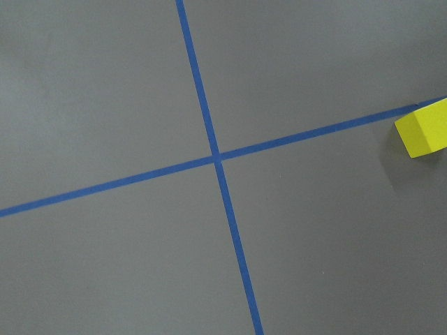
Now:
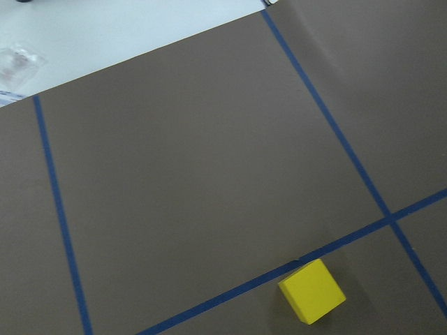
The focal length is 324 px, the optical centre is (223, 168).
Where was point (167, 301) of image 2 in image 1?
[286, 121]
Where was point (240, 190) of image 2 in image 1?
[371, 30]
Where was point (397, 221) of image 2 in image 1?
out of view
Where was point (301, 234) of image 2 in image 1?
[425, 82]
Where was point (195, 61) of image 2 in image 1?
out of view
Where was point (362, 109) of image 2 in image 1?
out of view
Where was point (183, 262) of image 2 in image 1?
[305, 90]
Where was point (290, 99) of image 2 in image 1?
out of view
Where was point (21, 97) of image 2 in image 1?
out of view
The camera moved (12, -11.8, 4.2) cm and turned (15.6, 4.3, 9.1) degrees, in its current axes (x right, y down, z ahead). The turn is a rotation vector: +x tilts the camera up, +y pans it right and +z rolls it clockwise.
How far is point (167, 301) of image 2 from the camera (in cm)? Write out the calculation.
In image 1: (286, 121)
Lens distortion: small
Without the rotation = (286, 121) rotated by (-15.6, -4.3, -9.1) degrees = (260, 202)
Parallax in y = 202 - 301 = -99 px
Pixels from centre = 202 - 168 = 34 px
Depth = (focal length · move down - pixels from centre · move ahead) / parallax = (324 · (-11.8) - 34 · 4.2) / (-99) = (-3823.2 - 142.8) / (-99) = -3966 / (-99) = 40.1 cm
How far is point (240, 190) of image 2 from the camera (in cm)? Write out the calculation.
In image 1: (371, 30)
Lens distortion: small
Without the rotation = (371, 30) rotated by (-15.6, -4.3, -9.1) degrees = (318, 110)
Parallax in y = 110 - 190 = -80 px
Pixels from centre = 110 - 168 = -58 px
Depth = (focal length · move down - pixels from centre · move ahead) / parallax = (324 · (-11.8) - (-58) · 4.2) / (-80) = (-3823.2 - (-243.6)) / (-80) = -3579.6 / (-80) = 44.7 cm
